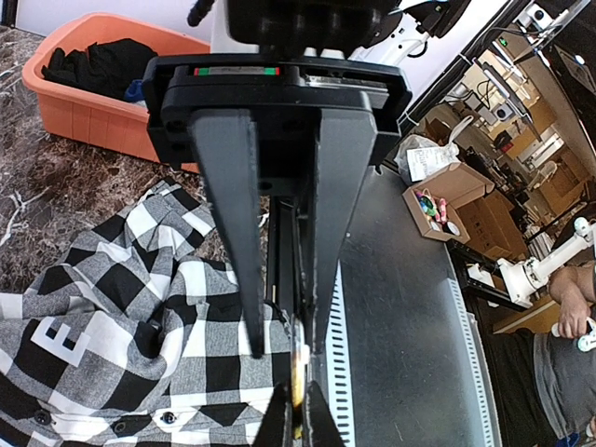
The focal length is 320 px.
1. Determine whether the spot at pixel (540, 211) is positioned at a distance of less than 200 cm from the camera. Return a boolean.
false
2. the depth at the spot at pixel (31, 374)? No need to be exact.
14 cm
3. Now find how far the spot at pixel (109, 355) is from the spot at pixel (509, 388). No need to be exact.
90 cm
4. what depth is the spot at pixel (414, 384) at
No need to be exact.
43 cm
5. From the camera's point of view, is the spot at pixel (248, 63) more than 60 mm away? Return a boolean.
true
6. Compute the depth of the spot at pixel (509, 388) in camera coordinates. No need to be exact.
63 cm
